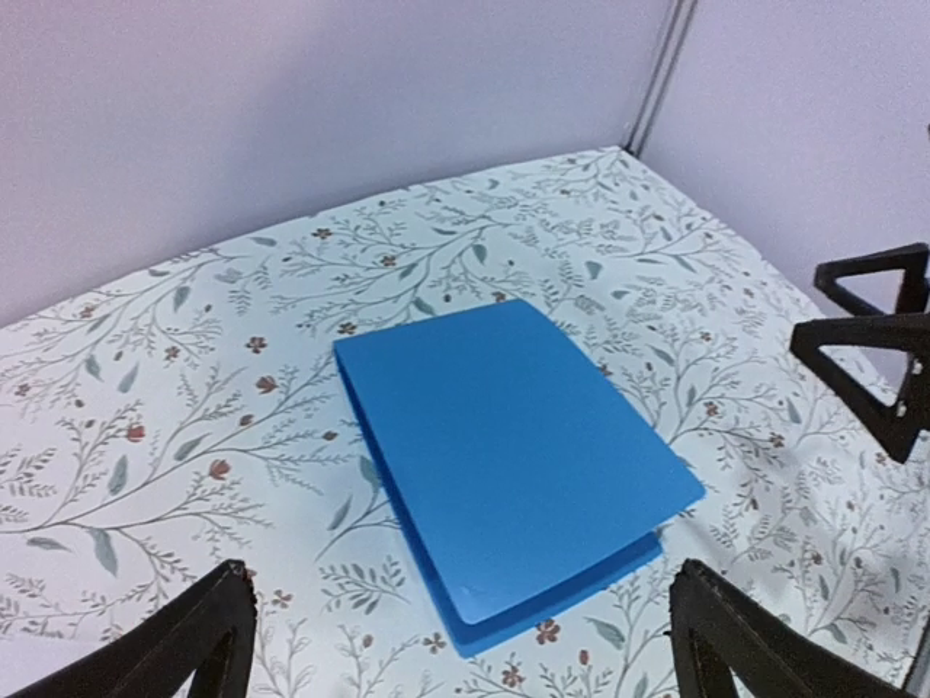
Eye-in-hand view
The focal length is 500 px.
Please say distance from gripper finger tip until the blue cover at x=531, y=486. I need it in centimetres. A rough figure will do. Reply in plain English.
Estimated at 18 centimetres.
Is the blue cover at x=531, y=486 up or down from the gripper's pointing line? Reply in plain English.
Move the gripper down.
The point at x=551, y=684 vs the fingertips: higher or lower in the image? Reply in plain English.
In the image, the point at x=551, y=684 appears lower than the fingertips.
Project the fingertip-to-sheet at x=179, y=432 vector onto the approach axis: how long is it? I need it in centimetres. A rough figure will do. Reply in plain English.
Estimated 19 centimetres.
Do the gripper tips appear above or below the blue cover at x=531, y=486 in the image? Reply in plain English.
The gripper tips appear below the blue cover at x=531, y=486 in the image.
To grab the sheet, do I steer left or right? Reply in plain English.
Left, I think.
